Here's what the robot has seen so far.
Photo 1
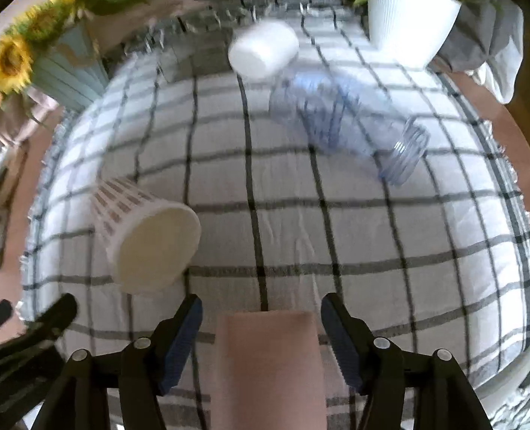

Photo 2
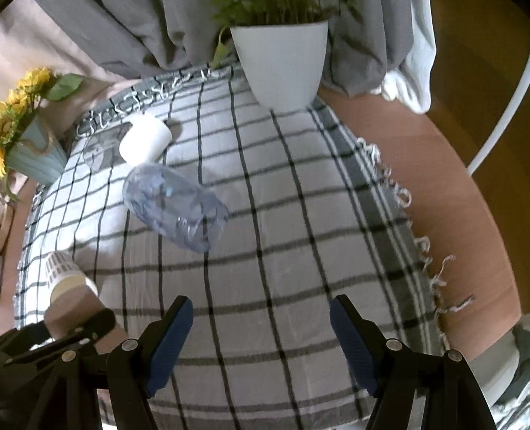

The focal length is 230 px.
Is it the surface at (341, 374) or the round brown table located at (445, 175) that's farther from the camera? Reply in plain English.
The round brown table located at (445, 175) is deeper.

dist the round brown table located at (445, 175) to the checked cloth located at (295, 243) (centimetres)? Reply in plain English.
Close to 26 centimeters.

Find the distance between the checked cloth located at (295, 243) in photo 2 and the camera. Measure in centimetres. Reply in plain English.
It's about 24 centimeters away.

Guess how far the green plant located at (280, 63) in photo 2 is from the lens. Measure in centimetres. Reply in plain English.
About 27 centimeters from the camera.

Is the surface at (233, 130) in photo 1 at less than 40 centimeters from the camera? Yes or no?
Yes.

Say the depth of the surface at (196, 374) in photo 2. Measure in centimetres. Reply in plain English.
18 centimeters.

